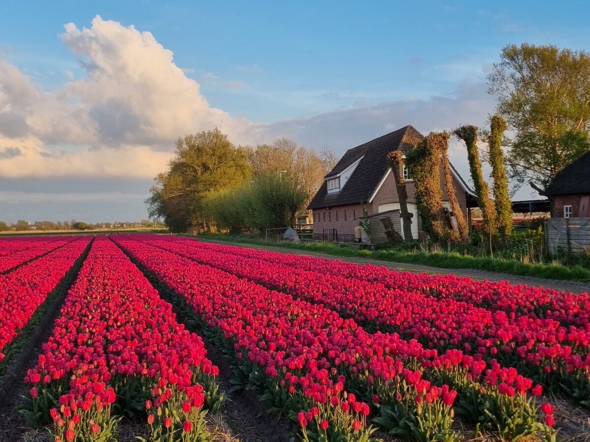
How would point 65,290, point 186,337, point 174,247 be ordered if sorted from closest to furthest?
point 186,337
point 65,290
point 174,247

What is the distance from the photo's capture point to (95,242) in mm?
38844

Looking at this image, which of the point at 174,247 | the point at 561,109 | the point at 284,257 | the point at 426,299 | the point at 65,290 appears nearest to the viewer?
the point at 426,299

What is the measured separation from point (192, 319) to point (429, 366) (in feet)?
18.5

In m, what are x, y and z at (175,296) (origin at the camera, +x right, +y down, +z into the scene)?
(-3.05, 1.94, 11.62)

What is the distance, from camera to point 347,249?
26.8 meters

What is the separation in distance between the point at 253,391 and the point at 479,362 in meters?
2.67

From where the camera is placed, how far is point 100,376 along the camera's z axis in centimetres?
507

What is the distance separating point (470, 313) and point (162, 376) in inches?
194

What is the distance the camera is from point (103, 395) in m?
4.28

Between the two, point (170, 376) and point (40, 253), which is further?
point (40, 253)

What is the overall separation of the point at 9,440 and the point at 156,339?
81.5 inches

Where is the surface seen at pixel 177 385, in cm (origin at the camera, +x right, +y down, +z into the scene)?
(-122, 171, 471)

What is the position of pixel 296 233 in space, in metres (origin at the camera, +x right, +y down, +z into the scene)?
(0.16, 1.15, 43.31)

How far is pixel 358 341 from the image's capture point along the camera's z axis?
5867 mm

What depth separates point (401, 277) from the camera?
11836 millimetres

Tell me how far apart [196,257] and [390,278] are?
11.4 metres

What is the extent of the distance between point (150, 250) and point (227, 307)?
17181 millimetres

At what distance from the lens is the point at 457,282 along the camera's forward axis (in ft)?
34.7

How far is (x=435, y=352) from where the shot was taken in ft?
17.1

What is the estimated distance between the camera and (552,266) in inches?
567

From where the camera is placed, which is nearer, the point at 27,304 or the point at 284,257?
the point at 27,304

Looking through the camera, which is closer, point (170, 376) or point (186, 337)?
point (170, 376)
